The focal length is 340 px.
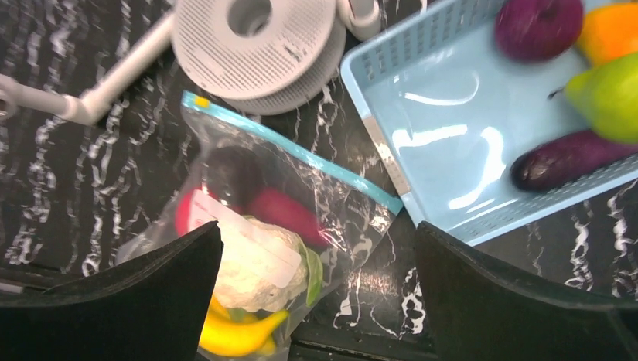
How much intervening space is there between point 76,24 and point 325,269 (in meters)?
0.543

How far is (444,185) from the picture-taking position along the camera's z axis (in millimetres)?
371

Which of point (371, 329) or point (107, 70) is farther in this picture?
point (107, 70)

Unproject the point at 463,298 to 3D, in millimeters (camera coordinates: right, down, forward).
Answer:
(41, 34, 95)

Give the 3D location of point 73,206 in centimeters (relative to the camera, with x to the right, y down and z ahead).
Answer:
(-36.8, 3.8, 50.0)

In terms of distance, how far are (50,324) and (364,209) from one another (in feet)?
1.151

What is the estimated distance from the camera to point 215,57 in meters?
0.383

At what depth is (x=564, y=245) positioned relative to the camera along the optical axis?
33.9cm

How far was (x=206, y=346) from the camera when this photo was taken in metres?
0.355

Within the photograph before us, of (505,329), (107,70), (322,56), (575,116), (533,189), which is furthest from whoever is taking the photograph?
(107,70)

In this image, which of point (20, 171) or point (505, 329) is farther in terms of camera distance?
point (20, 171)

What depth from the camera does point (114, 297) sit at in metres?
0.071

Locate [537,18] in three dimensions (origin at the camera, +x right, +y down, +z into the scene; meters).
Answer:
(0.203, -0.150, 0.308)

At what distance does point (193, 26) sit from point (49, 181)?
1.140ft

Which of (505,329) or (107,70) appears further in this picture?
(107,70)

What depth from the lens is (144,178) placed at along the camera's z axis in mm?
473

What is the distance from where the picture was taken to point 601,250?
13.04 inches

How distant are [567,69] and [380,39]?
20.5 cm

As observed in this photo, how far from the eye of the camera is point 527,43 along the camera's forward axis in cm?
32.0

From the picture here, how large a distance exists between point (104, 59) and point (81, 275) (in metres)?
0.324

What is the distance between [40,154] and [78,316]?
0.613 m

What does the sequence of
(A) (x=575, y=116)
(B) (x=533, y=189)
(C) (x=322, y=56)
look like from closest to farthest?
1. (B) (x=533, y=189)
2. (A) (x=575, y=116)
3. (C) (x=322, y=56)

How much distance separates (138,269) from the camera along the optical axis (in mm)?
89
